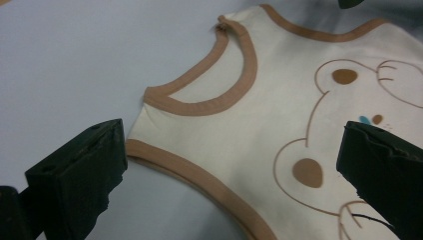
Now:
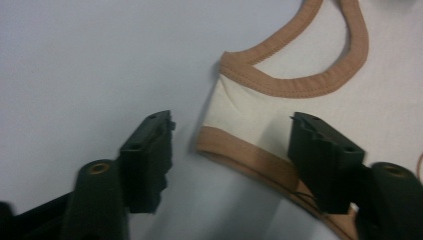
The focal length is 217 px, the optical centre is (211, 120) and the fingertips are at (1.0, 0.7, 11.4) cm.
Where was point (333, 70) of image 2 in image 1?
[225, 95]
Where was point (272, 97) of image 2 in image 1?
[181, 116]
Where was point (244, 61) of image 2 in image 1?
[162, 93]
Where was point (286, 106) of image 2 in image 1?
[191, 122]
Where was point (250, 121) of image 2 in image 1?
[163, 134]
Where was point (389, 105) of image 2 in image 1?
[264, 117]
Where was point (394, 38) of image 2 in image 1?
[276, 69]
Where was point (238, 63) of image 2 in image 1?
[157, 94]
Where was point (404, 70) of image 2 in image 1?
[279, 91]
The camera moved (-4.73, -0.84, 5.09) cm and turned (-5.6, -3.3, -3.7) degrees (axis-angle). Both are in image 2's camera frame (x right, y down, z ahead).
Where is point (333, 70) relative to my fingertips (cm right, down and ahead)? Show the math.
Same point in image 1: (225, 95)
Lens distortion: small
Corrected for the turn = (225, 95) rotated by (5.6, 3.3, 3.7) degrees = (240, 74)
Disparity in x = 240 - 333 = -93 px
Pixels from centre = 240 - 211 = 29 px
Depth = (focal length * move right - pixels from centre * move ahead) / disparity = (217 * (-4.73) - 29 * 5.09) / (-93) = (-1026.41 - 147.61) / (-93) = -1174.02 / (-93) = 12.6 cm
Right of the camera = (x - centre x) * depth / focal length = (333 - 211) * 12.6 / 217 = 7.1 cm
Down from the camera = (y - centre y) * depth / focal length = (70 - 120) * 12.6 / 217 = -2.9 cm
From the fingertips = (right, down, depth) - fingertips = (7.1, -2.9, 12.6) - (1.0, 0.7, 11.4) = (6.1, -3.6, 1.2) cm
Between the fingers? no
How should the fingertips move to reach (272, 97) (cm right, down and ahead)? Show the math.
Same point in image 1: (181, 116)
Lens distortion: small
Corrected for the turn = (181, 116) rotated by (5.6, 3.3, 3.7) degrees = (194, 93)
Disparity in x = 194 - 272 = -78 px
Pixels from centre = 194 - 211 = -17 px
Depth = (focal length * move right - pixels from centre * move ahead) / disparity = (217 * (-4.73) - (-17) * 5.09) / (-78) = (-1026.41 - (-86.53)) / (-78) = -939.88 / (-78) = 12.0 cm
Right of the camera = (x - centre x) * depth / focal length = (272 - 211) * 12.0 / 217 = 3.4 cm
Down from the camera = (y - centre y) * depth / focal length = (97 - 120) * 12.0 / 217 = -1.3 cm
From the fingertips = (right, down, depth) - fingertips = (3.4, -1.3, 12.0) - (1.0, 0.7, 11.4) = (2.4, -2.0, 0.6) cm
Between the fingers? maybe
